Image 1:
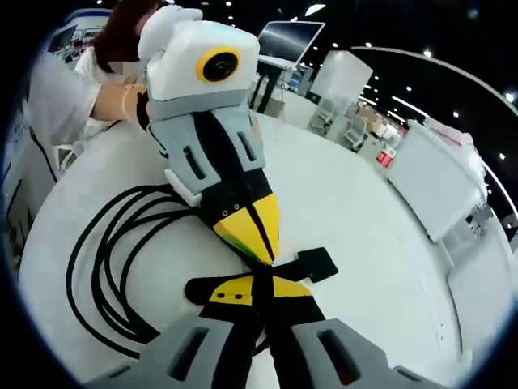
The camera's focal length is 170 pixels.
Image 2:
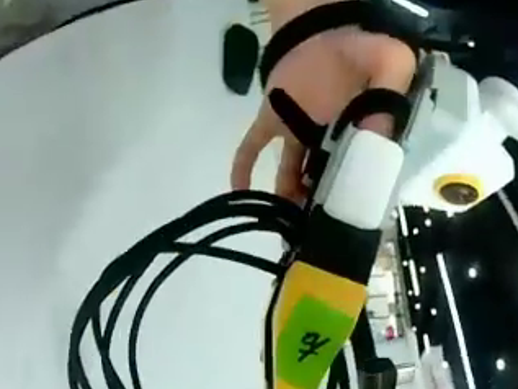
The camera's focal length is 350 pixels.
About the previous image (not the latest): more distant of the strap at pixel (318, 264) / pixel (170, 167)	the strap at pixel (318, 264)
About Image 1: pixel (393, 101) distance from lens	382cm
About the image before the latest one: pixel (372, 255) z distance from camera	20cm
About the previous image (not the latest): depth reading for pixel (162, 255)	11cm
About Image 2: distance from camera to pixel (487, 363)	348cm
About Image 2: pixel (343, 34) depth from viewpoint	15cm
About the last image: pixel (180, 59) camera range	29cm
